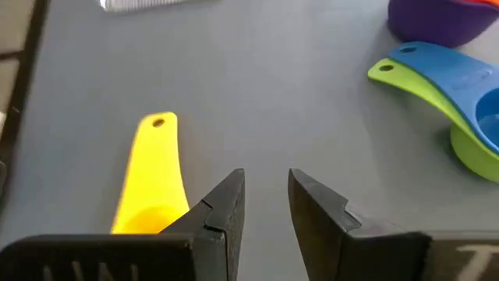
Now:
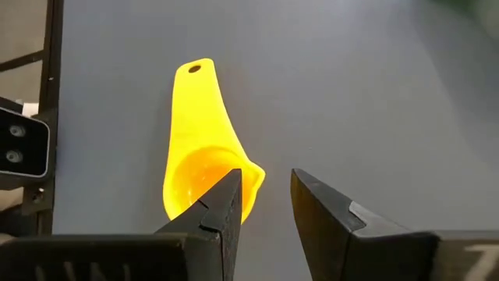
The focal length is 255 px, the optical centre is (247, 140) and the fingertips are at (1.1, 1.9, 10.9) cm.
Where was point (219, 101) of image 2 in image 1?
[176, 159]
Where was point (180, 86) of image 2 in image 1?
[142, 139]
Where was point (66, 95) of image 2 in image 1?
[29, 141]
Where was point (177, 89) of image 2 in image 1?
[139, 142]
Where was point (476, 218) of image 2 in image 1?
out of view
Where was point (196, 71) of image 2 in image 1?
[160, 126]
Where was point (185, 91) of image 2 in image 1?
[147, 145]
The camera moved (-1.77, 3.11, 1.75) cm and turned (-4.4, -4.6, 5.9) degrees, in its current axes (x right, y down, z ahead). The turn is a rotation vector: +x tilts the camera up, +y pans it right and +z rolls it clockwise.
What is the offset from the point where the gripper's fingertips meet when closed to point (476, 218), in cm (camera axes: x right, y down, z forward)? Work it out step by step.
In image 1: out of view, so can't triangulate
Depth: about 13.2 cm
Right of the camera: about 12.0 cm
Down from the camera: about 4.1 cm
Offset = (right, down, depth) - fingertips = (12.0, 4.1, 13.2) - (1.1, 1.9, 10.9) = (10.9, 2.2, 2.3) cm
If I closed now, would that point be between the fingertips? no
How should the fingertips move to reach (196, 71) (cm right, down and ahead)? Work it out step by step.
In image 1: (160, 126)
Lens distortion: small
With the camera's turn undone = (160, 126) rotated by (4.4, 4.6, -5.9) degrees = (180, 115)
Shift in y = 115 - 71 = 44 px
Pixels from centre = 115 - 140 = -25 px
Depth = (focal length * move down - pixels from centre * move ahead) / shift = (255 * 3.11 - (-25) * 1.75) / 44 = (793.05 - (-43.75)) / 44 = 836.8 / 44 = 19.0 cm
Right of the camera = (x - centre x) * depth / focal length = (196 - 247) * 19.0 / 255 = -3.8 cm
Down from the camera = (y - centre y) * depth / focal length = (71 - 140) * 19.0 / 255 = -5.1 cm
Offset = (right, down, depth) - fingertips = (-3.8, -5.1, 19.0) - (1.1, 1.9, 10.9) = (-4.9, -7.0, 8.1) cm
If I closed now, would that point be between the fingertips? no
